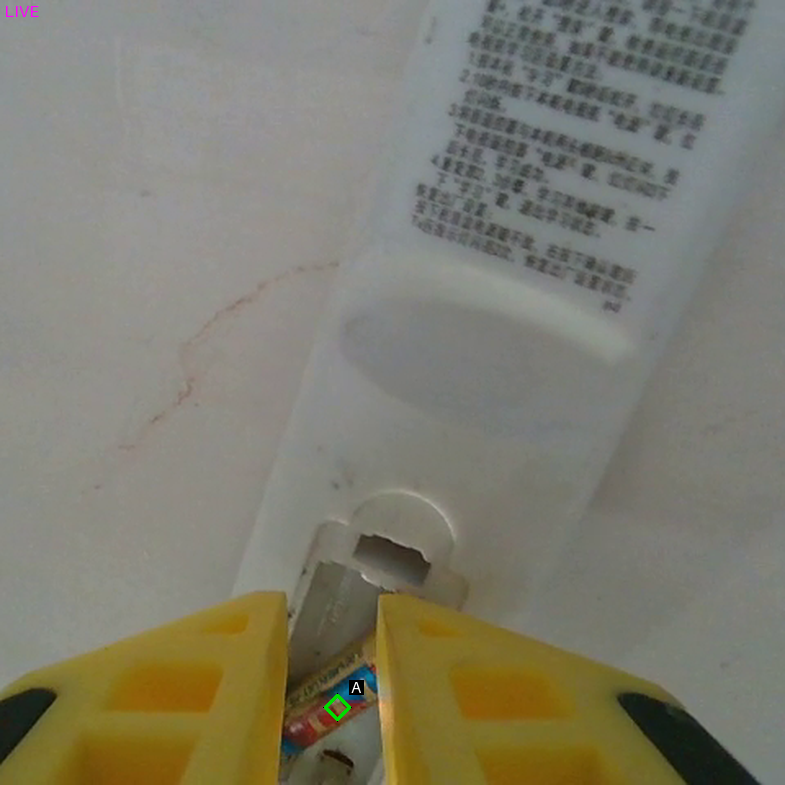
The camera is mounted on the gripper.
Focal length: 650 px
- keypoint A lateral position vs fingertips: 0.1cm right
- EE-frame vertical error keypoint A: 2.1cm down
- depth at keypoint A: 10.5cm
